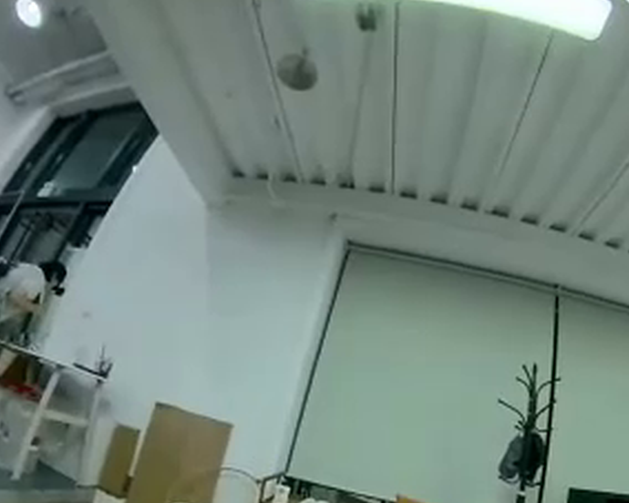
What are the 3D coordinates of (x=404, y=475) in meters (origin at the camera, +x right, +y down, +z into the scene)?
(0.538, 1.410, 1.755)

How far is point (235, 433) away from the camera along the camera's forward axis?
76.15 inches

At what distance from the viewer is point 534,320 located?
2.20 m

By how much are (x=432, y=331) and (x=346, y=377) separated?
72.6 cm

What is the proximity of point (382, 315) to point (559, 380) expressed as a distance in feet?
4.69

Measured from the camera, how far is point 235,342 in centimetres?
230.2

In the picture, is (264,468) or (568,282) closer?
(264,468)

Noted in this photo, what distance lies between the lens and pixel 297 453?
6.468 ft

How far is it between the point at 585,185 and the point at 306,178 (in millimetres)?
2090

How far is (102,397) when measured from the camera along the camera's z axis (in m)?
2.23

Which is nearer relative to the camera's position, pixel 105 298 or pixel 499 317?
pixel 499 317

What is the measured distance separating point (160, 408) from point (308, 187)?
79.25 inches

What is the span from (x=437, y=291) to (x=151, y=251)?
240.7 centimetres

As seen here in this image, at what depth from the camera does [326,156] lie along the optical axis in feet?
8.62

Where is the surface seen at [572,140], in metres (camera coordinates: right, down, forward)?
(1.479, -0.770, 1.705)

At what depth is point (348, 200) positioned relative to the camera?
2712 millimetres

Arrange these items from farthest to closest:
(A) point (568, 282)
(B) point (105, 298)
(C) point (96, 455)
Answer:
(B) point (105, 298), (A) point (568, 282), (C) point (96, 455)

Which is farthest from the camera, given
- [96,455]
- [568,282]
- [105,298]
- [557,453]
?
[105,298]

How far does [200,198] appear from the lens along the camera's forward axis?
10.407ft

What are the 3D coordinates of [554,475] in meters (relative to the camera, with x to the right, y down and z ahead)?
(1.593, 1.427, 1.521)

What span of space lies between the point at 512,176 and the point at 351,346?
1.66m

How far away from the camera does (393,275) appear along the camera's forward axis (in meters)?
2.62

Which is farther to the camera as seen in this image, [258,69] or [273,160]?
[273,160]
